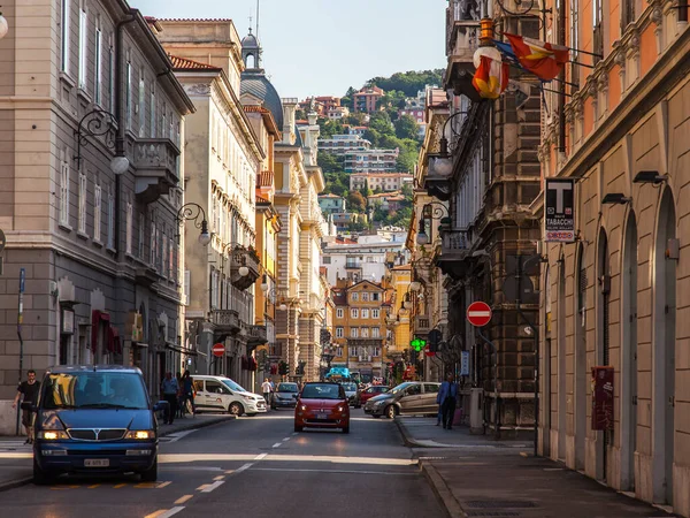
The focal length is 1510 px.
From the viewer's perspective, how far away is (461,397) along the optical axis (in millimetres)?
52906

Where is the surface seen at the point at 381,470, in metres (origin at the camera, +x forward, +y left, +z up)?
(26.05, -0.62, -3.63)

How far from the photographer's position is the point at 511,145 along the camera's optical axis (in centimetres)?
3644

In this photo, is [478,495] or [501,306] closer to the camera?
[478,495]

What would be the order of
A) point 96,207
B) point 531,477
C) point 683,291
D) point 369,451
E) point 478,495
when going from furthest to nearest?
1. point 96,207
2. point 369,451
3. point 531,477
4. point 478,495
5. point 683,291

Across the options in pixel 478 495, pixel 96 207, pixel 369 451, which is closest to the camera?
pixel 478 495

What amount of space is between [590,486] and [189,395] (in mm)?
35013

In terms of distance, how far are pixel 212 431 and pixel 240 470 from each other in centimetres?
1997

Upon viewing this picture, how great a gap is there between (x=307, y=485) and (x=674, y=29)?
905 cm

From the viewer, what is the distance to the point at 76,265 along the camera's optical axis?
3831 centimetres

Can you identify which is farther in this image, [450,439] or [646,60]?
[450,439]

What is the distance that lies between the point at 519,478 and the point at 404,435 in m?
18.4

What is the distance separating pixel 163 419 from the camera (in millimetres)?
49938

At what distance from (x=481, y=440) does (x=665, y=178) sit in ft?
71.4

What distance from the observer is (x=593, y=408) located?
20.8 meters

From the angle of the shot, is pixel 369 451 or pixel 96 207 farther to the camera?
pixel 96 207

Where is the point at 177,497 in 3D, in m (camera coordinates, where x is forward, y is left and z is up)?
(18.88, 2.09, -2.97)

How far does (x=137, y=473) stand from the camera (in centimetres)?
2234

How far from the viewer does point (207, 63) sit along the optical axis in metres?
77.8

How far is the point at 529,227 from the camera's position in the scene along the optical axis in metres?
36.6

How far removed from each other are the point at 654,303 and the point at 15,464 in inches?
465

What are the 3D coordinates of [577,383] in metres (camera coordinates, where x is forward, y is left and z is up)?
(24.39, -3.75, -2.01)

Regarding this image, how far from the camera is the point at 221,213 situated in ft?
248
